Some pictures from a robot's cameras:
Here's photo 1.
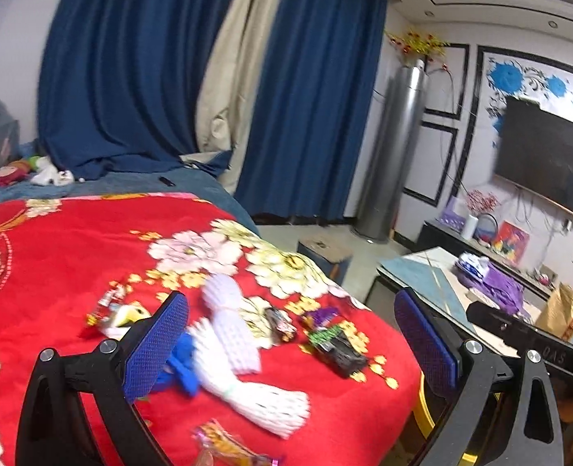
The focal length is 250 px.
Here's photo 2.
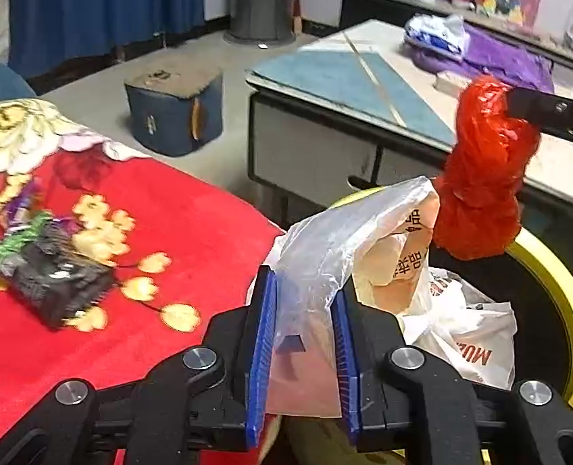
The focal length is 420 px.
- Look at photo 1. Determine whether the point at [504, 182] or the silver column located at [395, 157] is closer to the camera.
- The point at [504, 182].
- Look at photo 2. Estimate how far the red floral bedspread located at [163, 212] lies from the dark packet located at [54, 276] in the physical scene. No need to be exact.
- ~9 cm.
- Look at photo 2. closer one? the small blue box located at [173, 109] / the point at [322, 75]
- The point at [322, 75].
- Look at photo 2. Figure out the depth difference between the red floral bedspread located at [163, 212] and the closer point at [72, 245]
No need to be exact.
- ~4 cm.
